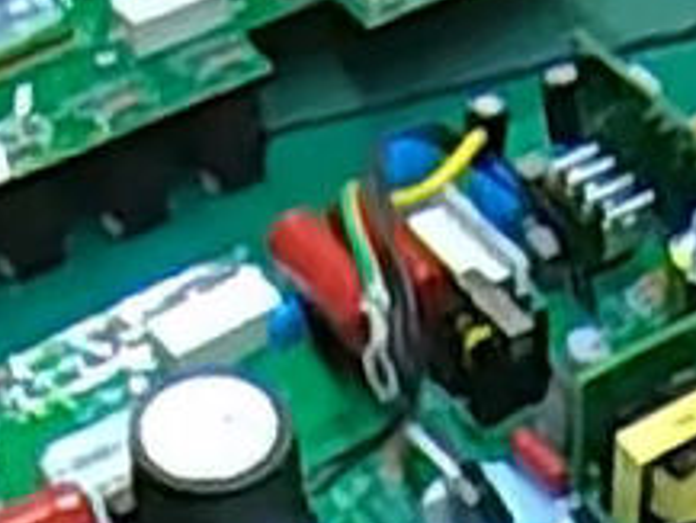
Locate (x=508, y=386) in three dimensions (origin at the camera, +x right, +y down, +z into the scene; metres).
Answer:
(0.027, 0.021, 0.407)

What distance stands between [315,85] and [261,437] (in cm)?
13.8

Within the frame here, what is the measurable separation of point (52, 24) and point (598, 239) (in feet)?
0.40

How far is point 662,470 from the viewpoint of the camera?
37.8cm

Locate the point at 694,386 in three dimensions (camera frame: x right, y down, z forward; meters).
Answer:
(0.055, 0.020, 0.384)

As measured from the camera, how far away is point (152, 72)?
1.580 feet

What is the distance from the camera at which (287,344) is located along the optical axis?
42.3 cm

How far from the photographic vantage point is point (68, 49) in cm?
48.3

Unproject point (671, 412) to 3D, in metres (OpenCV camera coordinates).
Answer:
(0.051, 0.024, 0.378)

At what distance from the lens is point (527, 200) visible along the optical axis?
0.44 meters

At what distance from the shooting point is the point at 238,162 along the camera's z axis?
49.5cm

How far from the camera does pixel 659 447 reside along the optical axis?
37.9cm

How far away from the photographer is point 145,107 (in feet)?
1.57

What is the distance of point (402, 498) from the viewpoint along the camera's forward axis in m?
0.40
